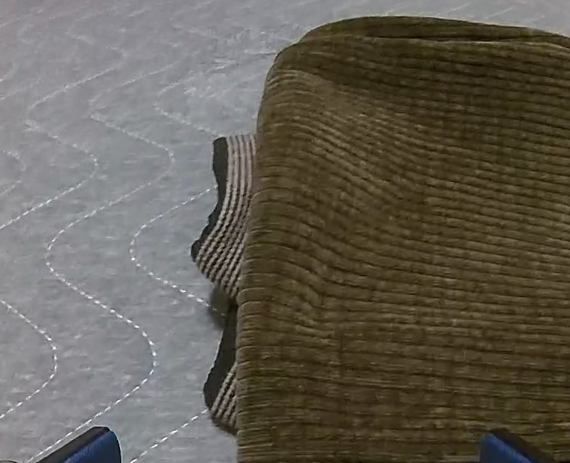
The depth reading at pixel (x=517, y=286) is 237 mm.
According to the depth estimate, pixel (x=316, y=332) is 209 mm from the camera.
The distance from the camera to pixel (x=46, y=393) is 246 mm.
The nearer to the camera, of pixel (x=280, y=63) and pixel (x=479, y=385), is pixel (x=479, y=385).
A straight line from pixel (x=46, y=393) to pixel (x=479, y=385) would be 200 mm long.
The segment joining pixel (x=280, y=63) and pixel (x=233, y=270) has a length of 138 mm.
